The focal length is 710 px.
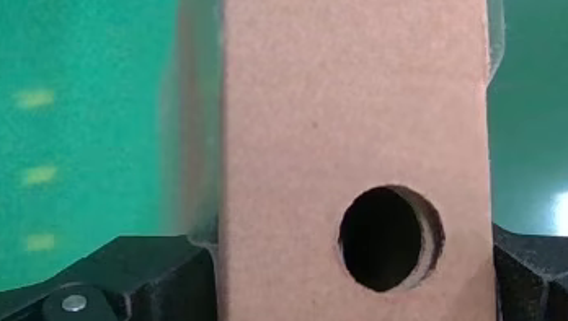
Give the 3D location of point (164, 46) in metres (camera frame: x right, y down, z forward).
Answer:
(-0.096, -0.092, 0.581)

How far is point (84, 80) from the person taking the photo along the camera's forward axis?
55.6cm

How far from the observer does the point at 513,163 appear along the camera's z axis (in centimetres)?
66.6

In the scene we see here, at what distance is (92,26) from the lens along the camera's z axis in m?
0.566

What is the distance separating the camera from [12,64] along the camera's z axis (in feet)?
1.773

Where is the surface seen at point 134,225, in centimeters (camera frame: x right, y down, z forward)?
(-11.3, 5.0, 54.6)

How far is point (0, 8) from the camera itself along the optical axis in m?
0.546

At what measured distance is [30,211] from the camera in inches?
20.60

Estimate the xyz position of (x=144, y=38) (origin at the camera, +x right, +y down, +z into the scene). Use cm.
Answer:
(-11.1, -9.8, 57.8)

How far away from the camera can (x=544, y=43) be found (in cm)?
70.8

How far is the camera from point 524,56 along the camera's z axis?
2.292 feet

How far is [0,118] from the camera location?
1.738ft
